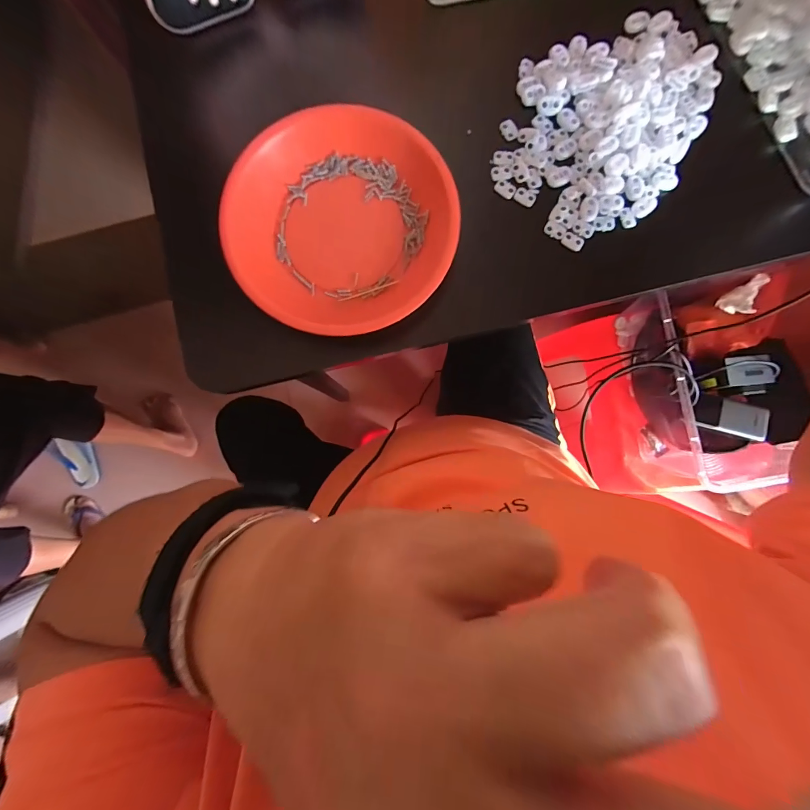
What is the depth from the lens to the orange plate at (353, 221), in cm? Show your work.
Edge pixels: (218, 221), (460, 221)
Physical size across the view ≈ 21.1 cm
Size in pixels = 460 - 218 = 242 px
Focal length ≈ 350 px
Distance from the camera = focal length × physical size / size in pixels = 350 × 21.1 / 242 = 30.5 cm
